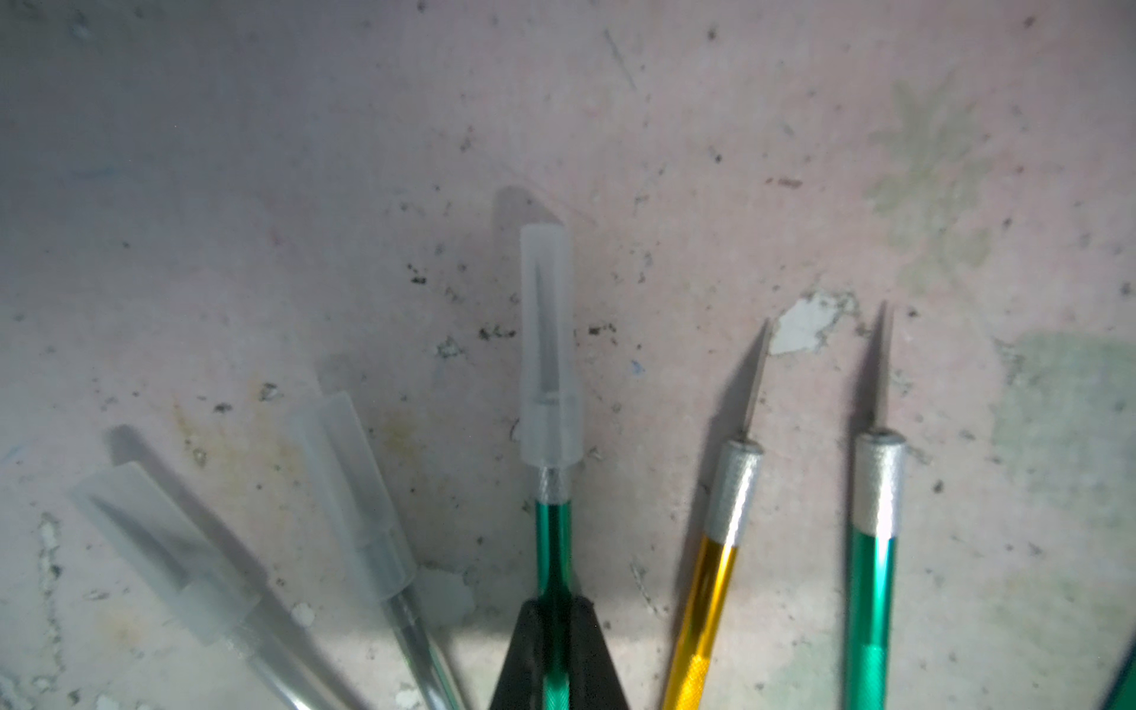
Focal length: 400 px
The longest side of the translucent whitish plastic cap near (x=345, y=474) is approximately 44 millimeters.
The width across the translucent whitish plastic cap near (x=345, y=474) works out to 15 millimeters.
The translucent whitish plastic cap near (x=345, y=474) has a depth from the camera of 85 millimeters.
